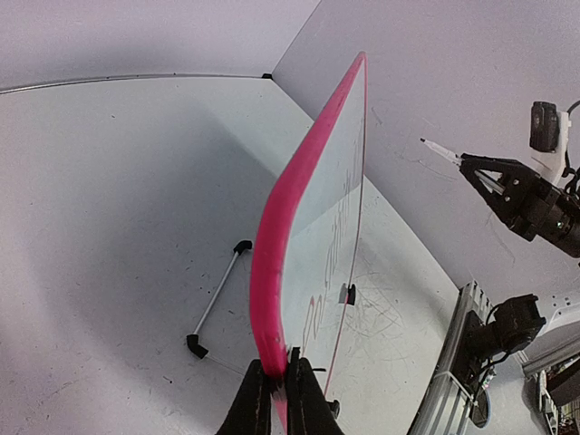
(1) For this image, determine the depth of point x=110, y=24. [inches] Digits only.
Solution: 15.2
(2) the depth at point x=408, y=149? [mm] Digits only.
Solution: 640
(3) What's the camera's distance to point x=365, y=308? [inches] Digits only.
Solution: 16.6
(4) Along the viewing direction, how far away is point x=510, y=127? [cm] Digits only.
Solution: 49.0
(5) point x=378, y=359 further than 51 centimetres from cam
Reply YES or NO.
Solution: NO
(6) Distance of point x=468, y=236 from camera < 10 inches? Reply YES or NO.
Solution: NO
